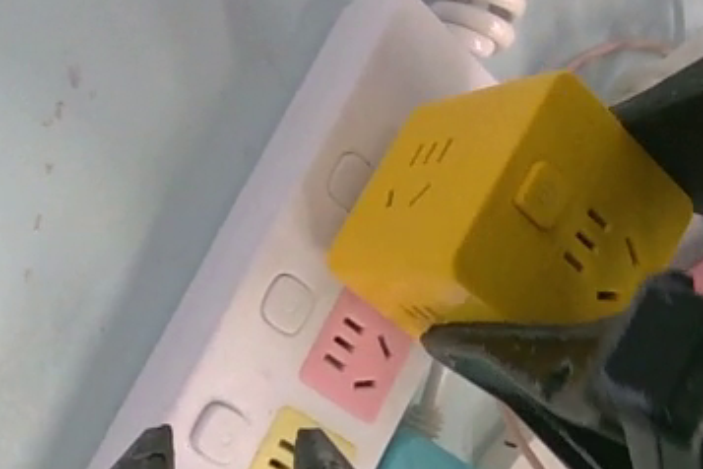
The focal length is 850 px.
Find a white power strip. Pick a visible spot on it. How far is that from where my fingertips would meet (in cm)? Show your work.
Where the fingertips would meet: pixel (233, 452), depth ≈ 14.9 cm
White power strip: pixel (245, 363), depth ≈ 24.0 cm
Ahead = object depth - fingertip depth = 24.0 - 14.9 = 9.1 cm
Right of the fingertips ≈ 0.2 cm
Down from the fingertips ≈ -1.3 cm
Straight-line distance = √(ahead² + right² + down²) = √(9.1² + 0.2² + (-1.3)²) = 9.2 cm
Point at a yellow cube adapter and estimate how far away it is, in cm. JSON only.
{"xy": [516, 219], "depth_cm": 19.4}
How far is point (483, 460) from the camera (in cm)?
33.5
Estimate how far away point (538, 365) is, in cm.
17.4
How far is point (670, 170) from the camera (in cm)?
21.1
